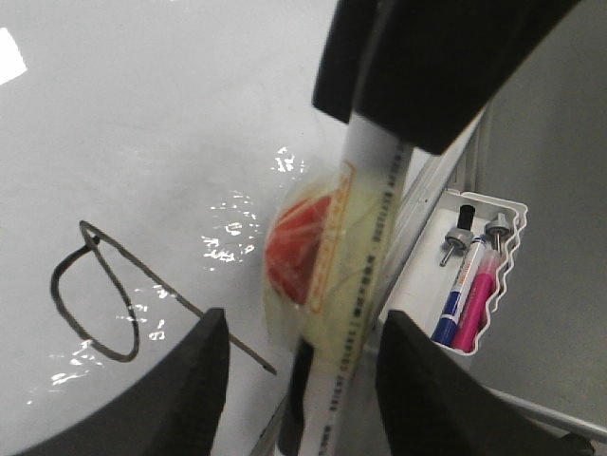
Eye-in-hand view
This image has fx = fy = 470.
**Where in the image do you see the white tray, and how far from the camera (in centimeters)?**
column 424, row 275, 47.4 cm

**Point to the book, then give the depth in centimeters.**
Not in the image

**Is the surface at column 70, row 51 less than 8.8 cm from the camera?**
No

